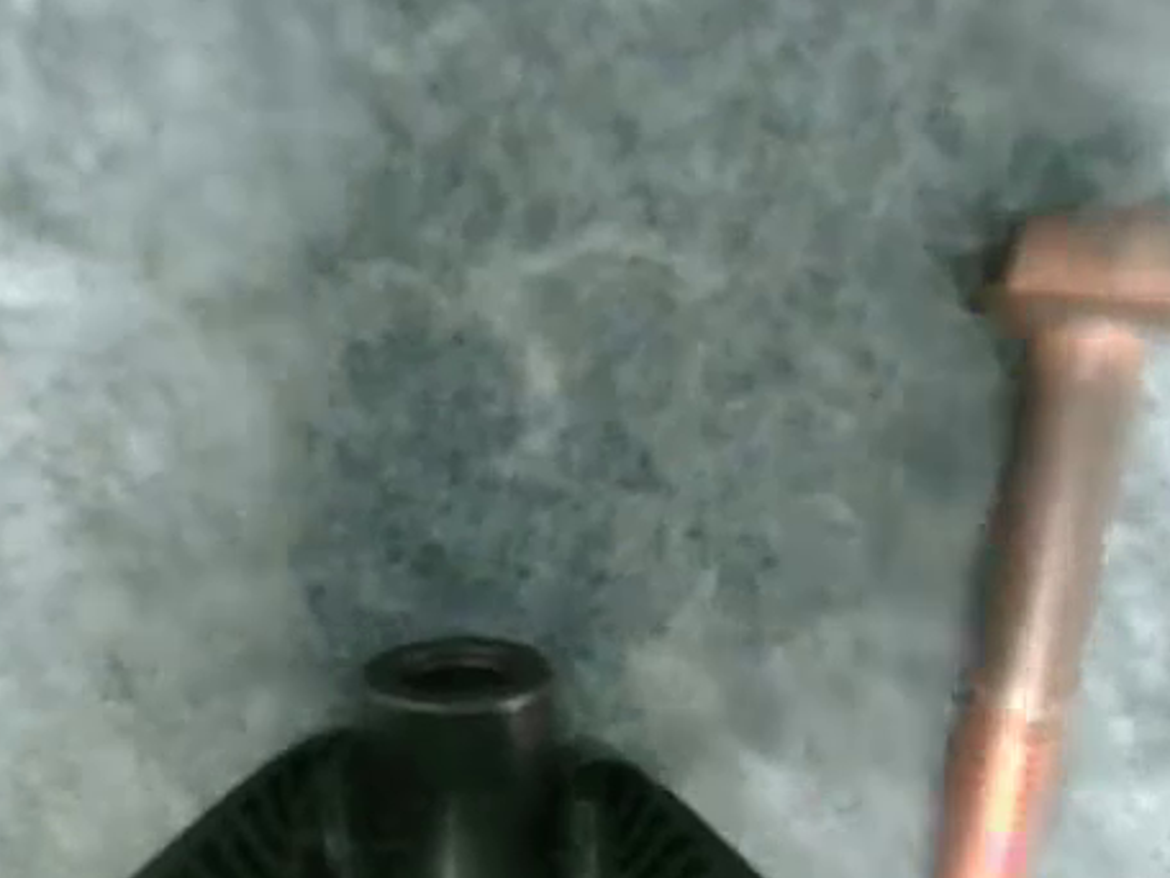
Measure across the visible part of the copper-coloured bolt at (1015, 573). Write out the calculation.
Physical size ≈ 6.3 cm
Endpoints: (936, 842), (1122, 209)
Apparent size = √((1122 − 936)² + (842 − 209)²) = 660 px
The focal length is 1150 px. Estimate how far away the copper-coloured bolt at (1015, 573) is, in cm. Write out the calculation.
Depth = focal length × physical size / apparent size = 1150 × 6.3 / 660 = 11.0 cm
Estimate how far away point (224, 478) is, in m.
0.106
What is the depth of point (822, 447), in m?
0.108
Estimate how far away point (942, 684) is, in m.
0.115
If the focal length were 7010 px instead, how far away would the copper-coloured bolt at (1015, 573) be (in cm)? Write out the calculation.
Depth = focal length × physical size / apparent size = 7010 × 6.3 / 660 = 66.9 cm
